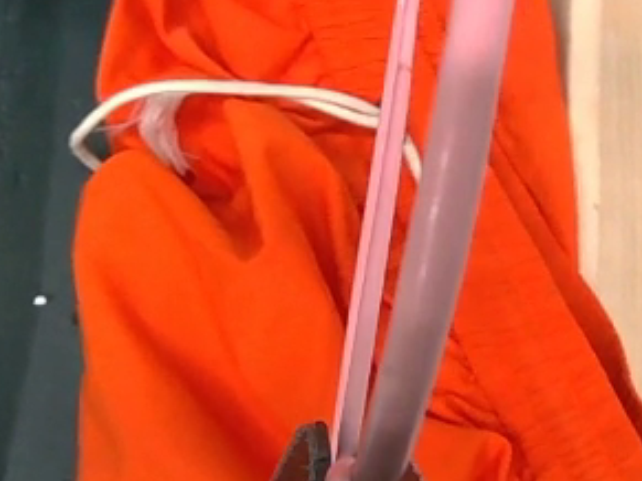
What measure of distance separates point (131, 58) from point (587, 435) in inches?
10.10

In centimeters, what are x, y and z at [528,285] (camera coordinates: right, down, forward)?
(8.1, 1.8, 33.4)

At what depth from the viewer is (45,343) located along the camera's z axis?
392 millimetres

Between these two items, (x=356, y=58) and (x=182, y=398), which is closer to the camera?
(x=182, y=398)

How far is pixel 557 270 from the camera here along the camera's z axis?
0.369 m

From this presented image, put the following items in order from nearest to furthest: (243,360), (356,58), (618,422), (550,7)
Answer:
(618,422) → (243,360) → (356,58) → (550,7)

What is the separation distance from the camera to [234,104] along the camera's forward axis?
0.361 metres

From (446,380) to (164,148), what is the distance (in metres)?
0.153

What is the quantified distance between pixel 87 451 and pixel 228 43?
18.9 cm

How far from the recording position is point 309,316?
12.75 inches

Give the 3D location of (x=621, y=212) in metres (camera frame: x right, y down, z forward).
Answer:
(0.156, -0.014, 0.447)

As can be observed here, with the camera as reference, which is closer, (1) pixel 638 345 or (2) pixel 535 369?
(2) pixel 535 369

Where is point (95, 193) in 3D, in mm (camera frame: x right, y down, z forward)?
(-94, -19, 369)

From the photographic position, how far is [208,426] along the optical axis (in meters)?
0.344

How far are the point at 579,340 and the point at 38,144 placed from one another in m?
0.252

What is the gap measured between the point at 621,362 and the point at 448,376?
6.9cm

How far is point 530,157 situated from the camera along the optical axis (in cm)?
38.6

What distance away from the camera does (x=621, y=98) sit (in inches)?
17.90

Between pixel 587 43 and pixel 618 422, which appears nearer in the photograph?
pixel 618 422

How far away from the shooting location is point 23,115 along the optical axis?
15.87 inches

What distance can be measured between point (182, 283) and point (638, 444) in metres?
0.189

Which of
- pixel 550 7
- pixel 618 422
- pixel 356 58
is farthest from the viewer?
pixel 550 7

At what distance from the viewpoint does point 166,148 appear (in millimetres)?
375
